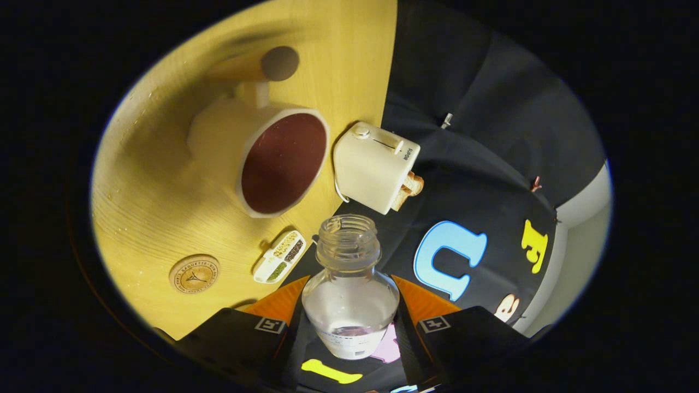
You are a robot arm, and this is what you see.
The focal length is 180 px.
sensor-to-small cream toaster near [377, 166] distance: 340 mm
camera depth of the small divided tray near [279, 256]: 344 mm
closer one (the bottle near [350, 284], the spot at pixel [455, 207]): the bottle near [350, 284]
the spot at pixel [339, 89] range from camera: 260 mm
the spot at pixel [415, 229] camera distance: 623 mm
